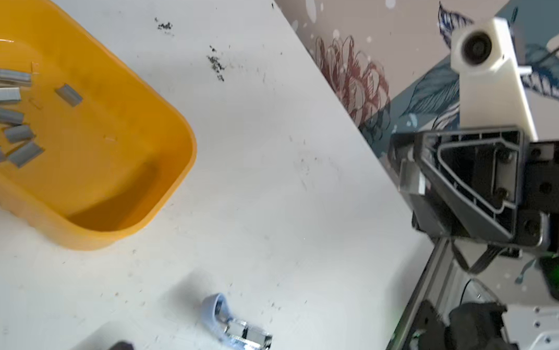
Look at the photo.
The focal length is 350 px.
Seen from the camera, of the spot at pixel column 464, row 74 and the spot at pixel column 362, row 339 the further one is the spot at pixel column 362, row 339.
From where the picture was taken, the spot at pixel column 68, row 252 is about 0.340 m away.
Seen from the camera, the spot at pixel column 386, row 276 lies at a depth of 0.597 m.
